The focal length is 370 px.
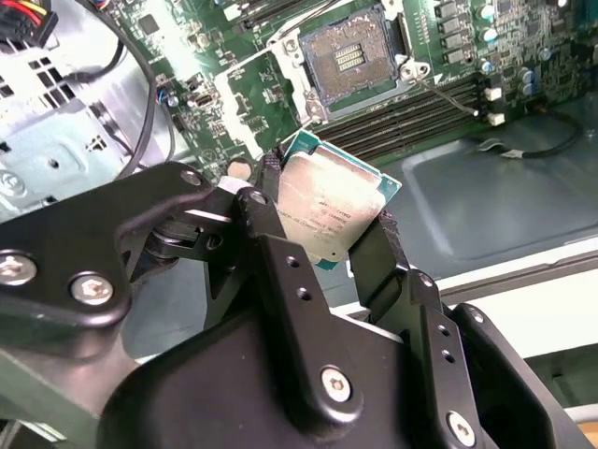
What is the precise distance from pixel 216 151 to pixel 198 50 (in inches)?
3.03

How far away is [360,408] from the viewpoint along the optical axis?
61 millimetres

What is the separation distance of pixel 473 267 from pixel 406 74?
14.8cm

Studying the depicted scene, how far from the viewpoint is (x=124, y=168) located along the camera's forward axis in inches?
9.28

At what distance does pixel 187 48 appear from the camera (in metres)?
0.261

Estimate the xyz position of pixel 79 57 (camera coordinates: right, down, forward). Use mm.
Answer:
(-166, -126, 278)

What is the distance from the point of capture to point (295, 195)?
0.143 m

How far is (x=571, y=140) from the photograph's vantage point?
23.8cm

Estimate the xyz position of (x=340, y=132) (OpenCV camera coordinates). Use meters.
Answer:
(0.034, -0.071, 0.292)

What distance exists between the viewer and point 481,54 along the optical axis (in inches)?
10.22

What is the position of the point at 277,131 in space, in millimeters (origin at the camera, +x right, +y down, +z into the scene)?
(-16, -73, 295)

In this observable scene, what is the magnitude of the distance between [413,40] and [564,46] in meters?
0.106

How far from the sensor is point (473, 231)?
8.57 inches

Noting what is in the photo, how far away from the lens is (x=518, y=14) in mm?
245

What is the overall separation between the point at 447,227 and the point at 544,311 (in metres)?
0.068

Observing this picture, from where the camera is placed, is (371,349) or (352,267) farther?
(352,267)

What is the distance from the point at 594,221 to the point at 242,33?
0.793ft

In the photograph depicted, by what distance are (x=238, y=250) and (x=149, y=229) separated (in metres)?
0.026

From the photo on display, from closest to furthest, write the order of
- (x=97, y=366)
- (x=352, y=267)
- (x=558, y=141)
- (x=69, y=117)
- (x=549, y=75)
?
(x=97, y=366)
(x=352, y=267)
(x=69, y=117)
(x=558, y=141)
(x=549, y=75)

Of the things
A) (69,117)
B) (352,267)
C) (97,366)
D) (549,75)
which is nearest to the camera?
(97,366)

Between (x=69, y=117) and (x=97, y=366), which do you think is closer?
(x=97, y=366)

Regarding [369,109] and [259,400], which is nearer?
[259,400]

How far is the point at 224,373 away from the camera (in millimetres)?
62
